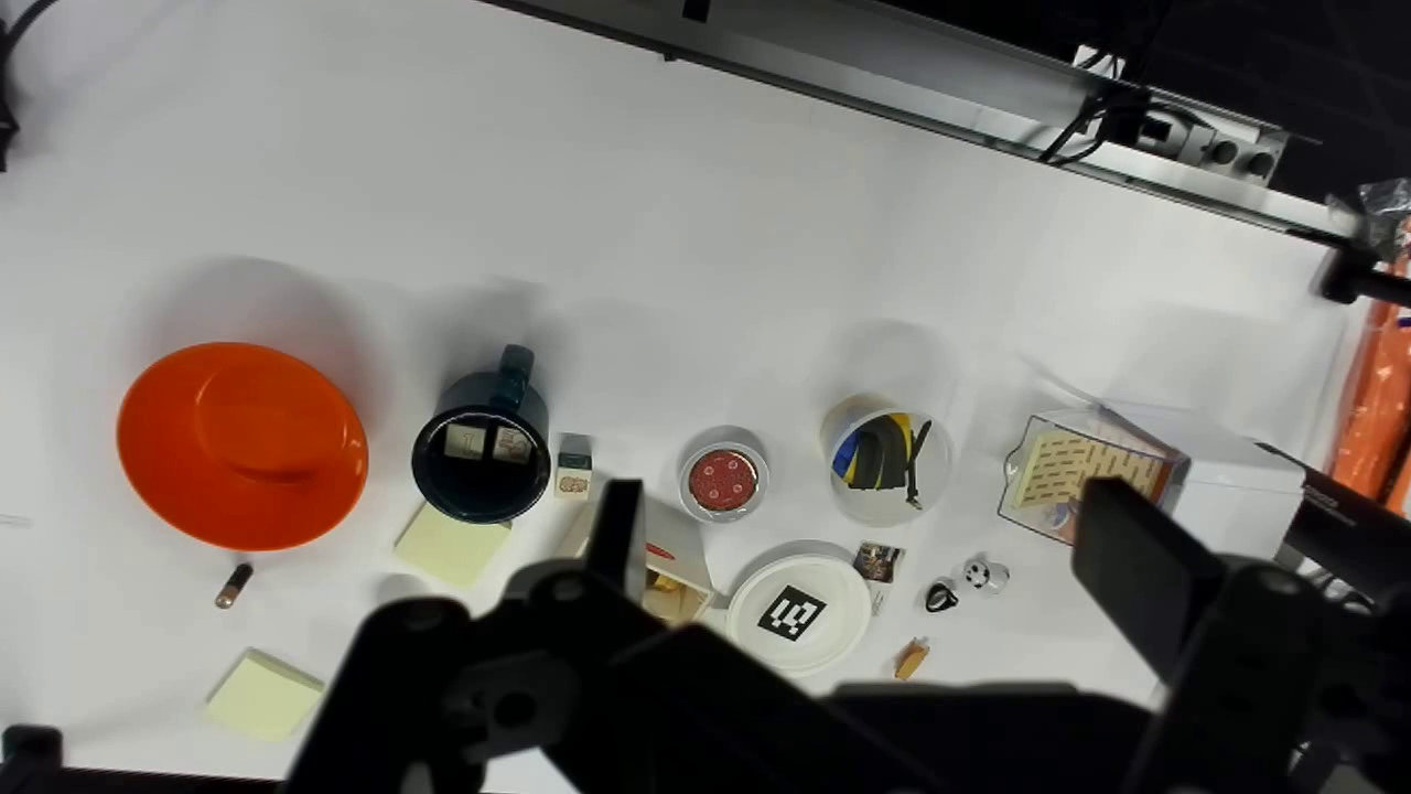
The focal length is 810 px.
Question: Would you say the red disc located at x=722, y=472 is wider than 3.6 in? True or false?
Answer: False.

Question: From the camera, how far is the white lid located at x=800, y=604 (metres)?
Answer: 0.833

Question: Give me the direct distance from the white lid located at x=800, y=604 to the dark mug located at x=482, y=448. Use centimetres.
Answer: 36.6

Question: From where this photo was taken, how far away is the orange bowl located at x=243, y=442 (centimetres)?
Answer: 66.9

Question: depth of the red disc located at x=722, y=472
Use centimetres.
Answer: 75.4

